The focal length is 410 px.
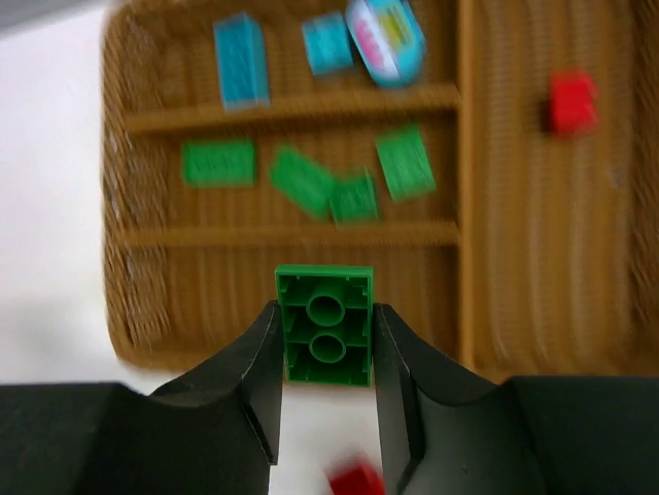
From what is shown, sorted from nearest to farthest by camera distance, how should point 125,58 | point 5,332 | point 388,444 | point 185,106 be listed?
point 388,444 → point 125,58 → point 185,106 → point 5,332

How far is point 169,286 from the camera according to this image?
0.355 metres

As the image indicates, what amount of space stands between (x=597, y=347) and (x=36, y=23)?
0.566 m

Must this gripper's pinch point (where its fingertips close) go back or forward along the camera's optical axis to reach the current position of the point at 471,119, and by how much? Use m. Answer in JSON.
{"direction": "forward", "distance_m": 0.091}

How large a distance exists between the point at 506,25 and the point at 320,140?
0.154m

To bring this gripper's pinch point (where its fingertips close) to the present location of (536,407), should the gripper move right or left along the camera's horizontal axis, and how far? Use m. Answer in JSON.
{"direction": "right", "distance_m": 0.021}

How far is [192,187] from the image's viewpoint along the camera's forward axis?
0.352 m

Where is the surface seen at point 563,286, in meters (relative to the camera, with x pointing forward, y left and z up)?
(0.272, -0.153, -0.023)

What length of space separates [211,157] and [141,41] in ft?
0.349

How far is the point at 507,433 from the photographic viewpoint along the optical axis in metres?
0.042

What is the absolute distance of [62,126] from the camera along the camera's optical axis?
1.296 ft

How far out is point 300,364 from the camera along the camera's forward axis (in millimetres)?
145

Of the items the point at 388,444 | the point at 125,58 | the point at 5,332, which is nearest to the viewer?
the point at 388,444

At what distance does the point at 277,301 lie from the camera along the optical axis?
140 mm

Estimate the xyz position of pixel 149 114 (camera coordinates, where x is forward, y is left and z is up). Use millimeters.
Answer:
(299, 139, 102)

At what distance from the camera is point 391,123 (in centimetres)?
28.0

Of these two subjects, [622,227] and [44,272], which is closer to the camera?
[622,227]

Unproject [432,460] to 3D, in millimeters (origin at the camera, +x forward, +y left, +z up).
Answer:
(61, -15, -32)

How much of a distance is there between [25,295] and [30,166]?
0.434ft

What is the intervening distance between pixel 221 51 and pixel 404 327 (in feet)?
0.945

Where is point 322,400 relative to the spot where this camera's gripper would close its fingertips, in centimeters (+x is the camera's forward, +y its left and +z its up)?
(17.9, 0.9, -9.8)

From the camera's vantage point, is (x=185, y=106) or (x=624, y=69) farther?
(x=185, y=106)

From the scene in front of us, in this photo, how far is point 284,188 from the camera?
0.325m

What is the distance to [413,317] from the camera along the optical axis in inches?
11.93

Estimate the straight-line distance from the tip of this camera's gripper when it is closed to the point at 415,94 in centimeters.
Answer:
16.3

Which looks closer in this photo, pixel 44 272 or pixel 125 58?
pixel 125 58

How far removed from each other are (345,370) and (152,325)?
254 millimetres
